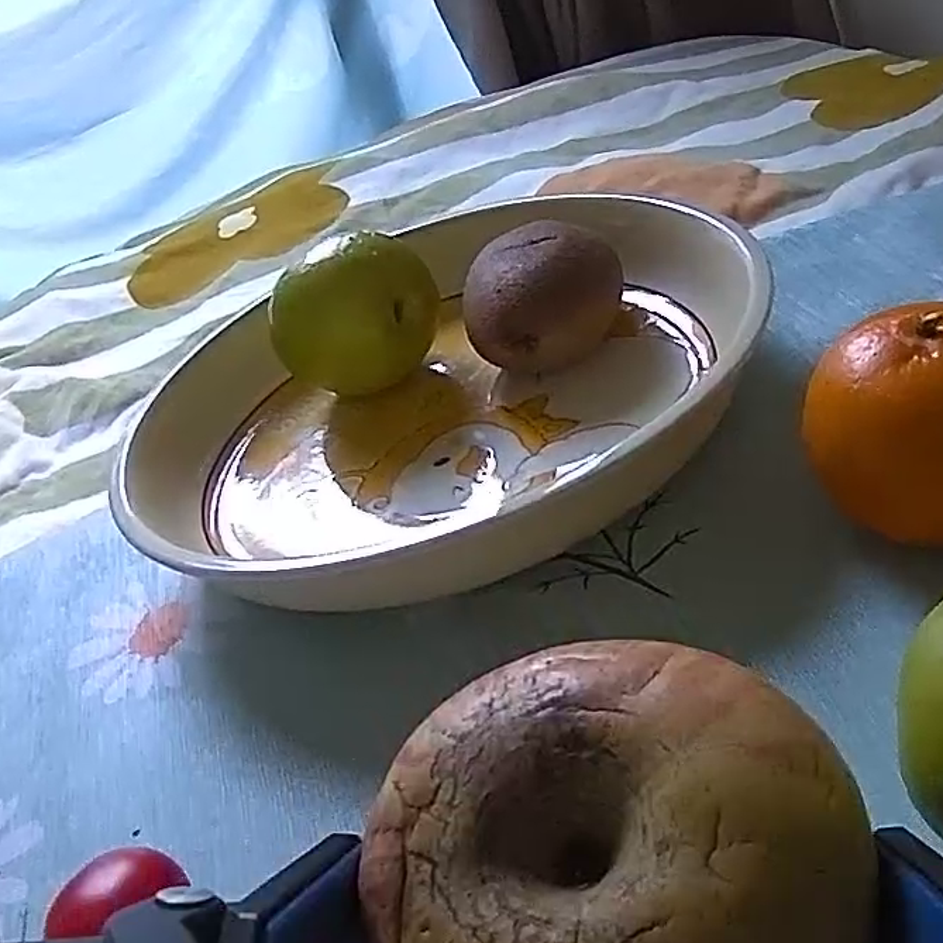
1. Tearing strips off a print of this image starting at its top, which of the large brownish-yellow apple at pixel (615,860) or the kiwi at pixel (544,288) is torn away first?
the kiwi
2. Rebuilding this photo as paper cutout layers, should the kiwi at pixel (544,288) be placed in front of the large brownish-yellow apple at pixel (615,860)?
no
